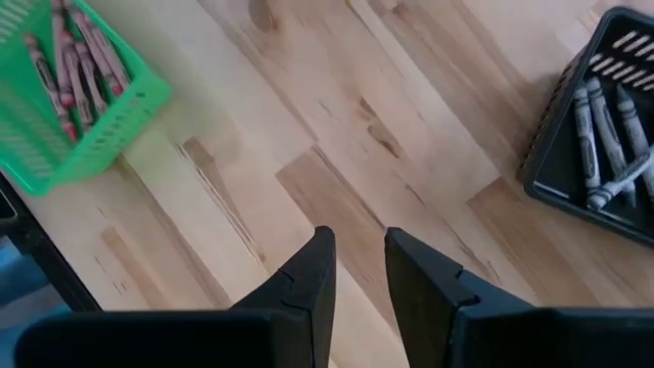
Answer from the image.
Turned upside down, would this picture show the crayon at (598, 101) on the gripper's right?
no
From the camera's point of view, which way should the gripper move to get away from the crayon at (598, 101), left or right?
left
